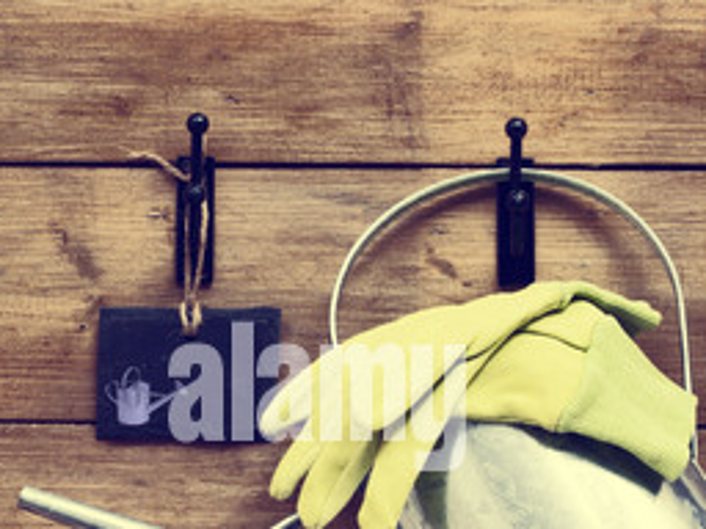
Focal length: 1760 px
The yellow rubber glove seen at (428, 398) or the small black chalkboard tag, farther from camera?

small black chalkboard tag

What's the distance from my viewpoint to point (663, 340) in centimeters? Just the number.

102.2

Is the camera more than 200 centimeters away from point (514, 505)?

no

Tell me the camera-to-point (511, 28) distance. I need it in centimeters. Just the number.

103.1

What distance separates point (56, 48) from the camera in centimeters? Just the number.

103.1

